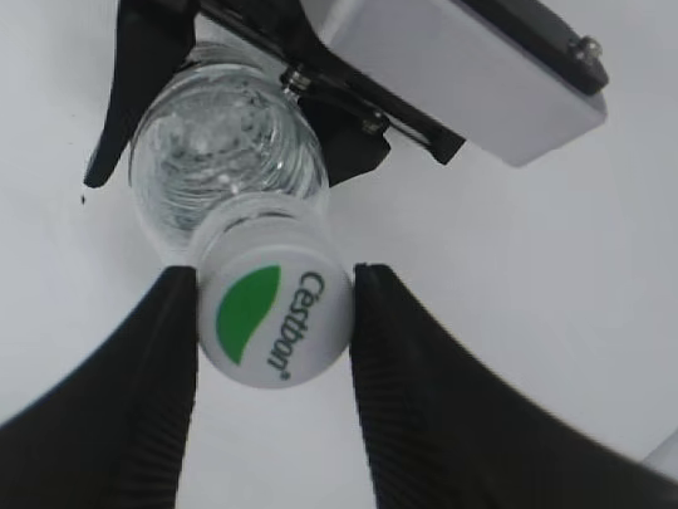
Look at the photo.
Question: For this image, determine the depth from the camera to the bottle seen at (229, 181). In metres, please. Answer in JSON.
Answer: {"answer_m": 0.170}

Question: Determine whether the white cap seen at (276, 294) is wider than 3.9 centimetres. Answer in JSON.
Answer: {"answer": false}

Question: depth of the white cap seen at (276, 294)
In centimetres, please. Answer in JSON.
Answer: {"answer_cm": 11.0}

